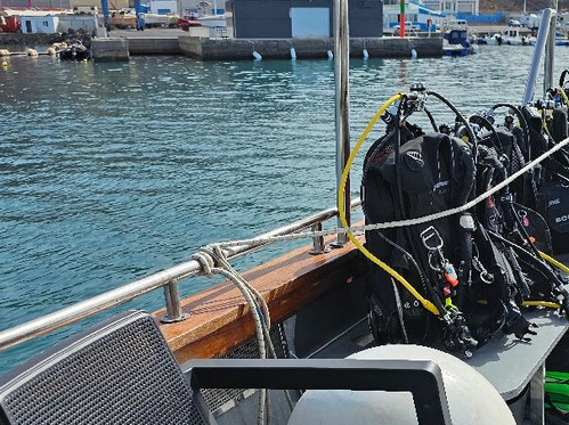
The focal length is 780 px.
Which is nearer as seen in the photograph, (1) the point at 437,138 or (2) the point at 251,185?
(1) the point at 437,138

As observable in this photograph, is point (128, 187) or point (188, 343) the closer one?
point (188, 343)

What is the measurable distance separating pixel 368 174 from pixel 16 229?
9206 millimetres

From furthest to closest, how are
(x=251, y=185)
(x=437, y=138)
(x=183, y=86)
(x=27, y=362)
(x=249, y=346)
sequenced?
1. (x=183, y=86)
2. (x=251, y=185)
3. (x=437, y=138)
4. (x=249, y=346)
5. (x=27, y=362)

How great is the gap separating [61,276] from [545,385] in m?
6.89

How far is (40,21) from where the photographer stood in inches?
2501

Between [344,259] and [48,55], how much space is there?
53.4 m

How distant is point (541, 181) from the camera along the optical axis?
12.0ft

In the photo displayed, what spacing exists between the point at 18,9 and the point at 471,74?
204ft

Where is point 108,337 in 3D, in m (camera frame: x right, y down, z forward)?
(-0.33, 0.24, 1.53)

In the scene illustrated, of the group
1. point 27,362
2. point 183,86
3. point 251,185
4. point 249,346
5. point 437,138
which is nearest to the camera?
point 27,362

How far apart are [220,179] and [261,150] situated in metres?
3.17

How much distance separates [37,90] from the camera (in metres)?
32.0

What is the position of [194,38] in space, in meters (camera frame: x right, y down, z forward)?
(-5.22, -10.37, 49.63)

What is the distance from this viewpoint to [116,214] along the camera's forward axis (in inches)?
466

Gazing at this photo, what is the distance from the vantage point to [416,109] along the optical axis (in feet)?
9.15

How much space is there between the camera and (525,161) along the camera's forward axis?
358 cm

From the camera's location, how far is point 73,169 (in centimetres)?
1567

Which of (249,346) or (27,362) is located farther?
(249,346)

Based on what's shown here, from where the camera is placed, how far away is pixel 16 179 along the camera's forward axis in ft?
48.4

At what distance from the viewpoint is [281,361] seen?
1.65m

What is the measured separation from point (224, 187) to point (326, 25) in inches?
1461

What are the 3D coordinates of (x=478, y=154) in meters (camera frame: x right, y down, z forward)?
(0.74, -0.22, 2.95)
